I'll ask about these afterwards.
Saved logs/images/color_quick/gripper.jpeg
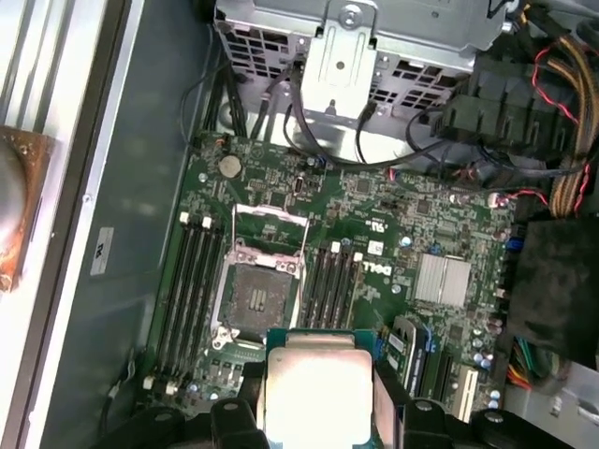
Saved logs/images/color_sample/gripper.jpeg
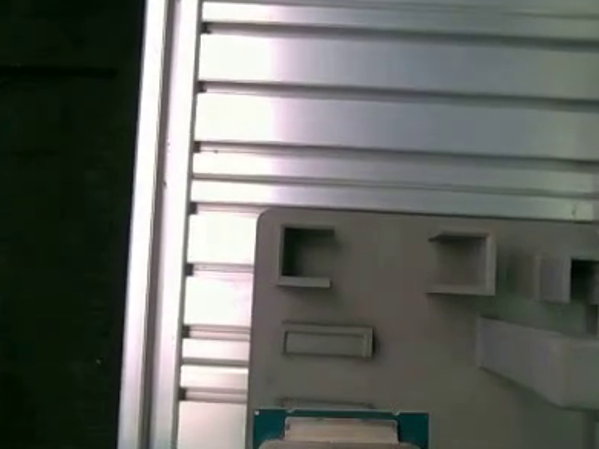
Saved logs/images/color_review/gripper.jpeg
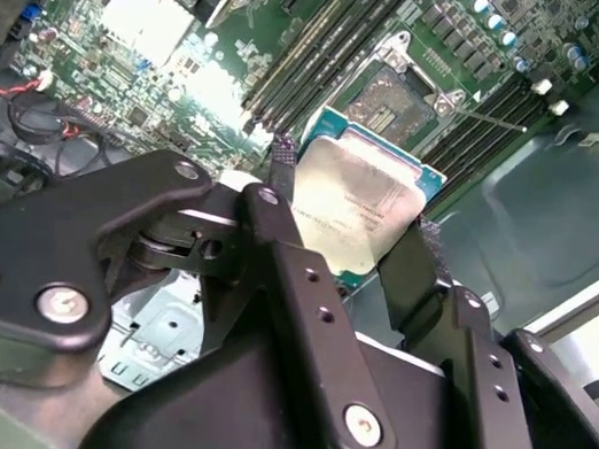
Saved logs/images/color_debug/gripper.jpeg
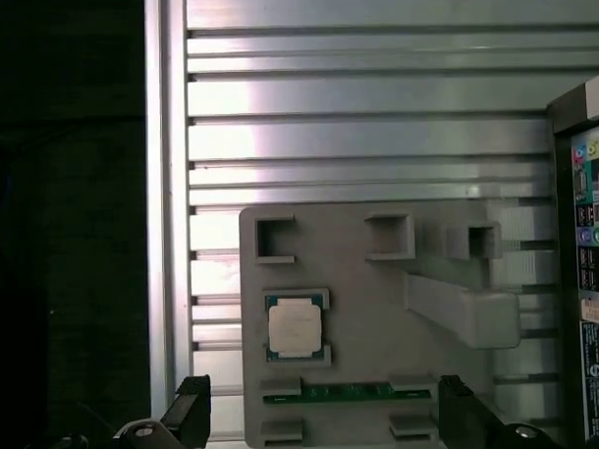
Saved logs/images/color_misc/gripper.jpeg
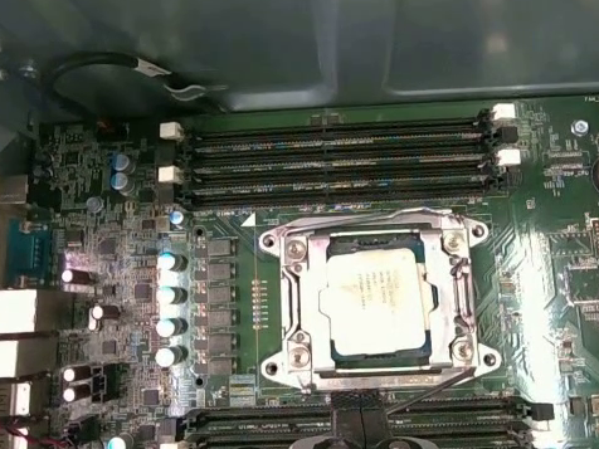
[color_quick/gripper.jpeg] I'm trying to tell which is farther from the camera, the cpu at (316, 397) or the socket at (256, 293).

The socket.

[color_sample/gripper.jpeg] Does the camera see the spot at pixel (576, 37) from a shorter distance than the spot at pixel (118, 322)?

Yes.

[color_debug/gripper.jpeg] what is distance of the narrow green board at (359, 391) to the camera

Roughly 32.1cm.

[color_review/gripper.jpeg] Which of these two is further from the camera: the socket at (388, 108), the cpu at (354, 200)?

The socket.

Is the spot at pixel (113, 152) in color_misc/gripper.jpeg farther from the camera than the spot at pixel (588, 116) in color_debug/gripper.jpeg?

No.

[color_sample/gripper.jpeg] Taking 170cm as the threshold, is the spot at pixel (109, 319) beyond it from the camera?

No.

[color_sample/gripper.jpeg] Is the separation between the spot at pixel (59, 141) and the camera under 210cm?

Yes.

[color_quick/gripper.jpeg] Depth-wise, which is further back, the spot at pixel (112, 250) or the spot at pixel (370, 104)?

The spot at pixel (370, 104).

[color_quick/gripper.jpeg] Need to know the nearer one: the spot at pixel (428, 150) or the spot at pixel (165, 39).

The spot at pixel (165, 39).

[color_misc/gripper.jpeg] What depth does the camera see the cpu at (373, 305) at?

Roughly 21.1cm.

